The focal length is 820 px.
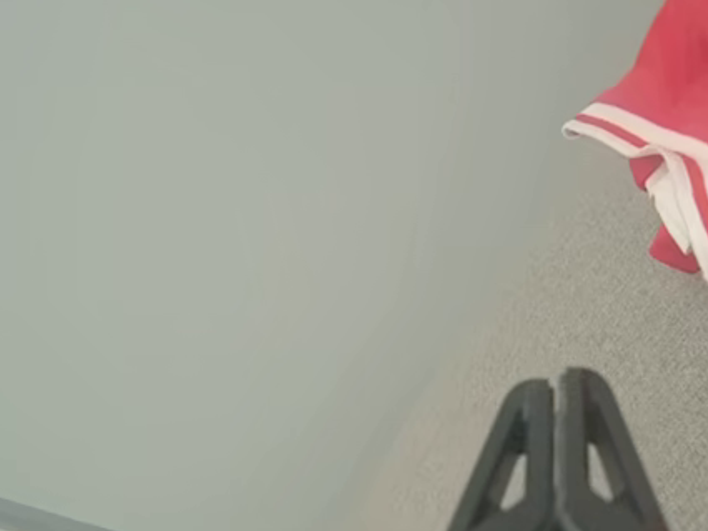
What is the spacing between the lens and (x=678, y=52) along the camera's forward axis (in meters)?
0.24

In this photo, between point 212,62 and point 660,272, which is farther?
point 212,62

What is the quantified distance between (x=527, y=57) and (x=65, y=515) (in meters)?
0.65

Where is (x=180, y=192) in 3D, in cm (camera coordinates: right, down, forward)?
(-14.3, -6.3, 75.4)

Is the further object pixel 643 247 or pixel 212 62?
pixel 212 62

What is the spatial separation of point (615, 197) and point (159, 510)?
70.9 cm

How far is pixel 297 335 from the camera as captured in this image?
0.81m

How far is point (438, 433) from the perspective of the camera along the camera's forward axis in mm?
442

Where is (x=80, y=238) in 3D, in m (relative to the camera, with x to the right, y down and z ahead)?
(-0.228, -0.023, 0.776)

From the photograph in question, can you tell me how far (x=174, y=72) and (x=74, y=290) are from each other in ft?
0.73

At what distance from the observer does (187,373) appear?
836 mm

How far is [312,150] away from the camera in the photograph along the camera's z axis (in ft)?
2.40

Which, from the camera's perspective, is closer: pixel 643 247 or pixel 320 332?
pixel 643 247

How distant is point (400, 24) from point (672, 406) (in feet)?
1.65

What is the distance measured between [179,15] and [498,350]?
423 mm

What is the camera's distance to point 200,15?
27.09 inches

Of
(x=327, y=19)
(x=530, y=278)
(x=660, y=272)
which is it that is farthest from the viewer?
(x=327, y=19)

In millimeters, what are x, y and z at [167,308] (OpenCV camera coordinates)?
(-164, 39, 805)

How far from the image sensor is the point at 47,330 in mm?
816

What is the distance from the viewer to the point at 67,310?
0.81 metres

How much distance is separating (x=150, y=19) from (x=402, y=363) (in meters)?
0.38

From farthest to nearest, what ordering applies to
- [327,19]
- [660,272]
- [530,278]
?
[327,19]
[530,278]
[660,272]

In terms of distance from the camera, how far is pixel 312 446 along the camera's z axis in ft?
2.87
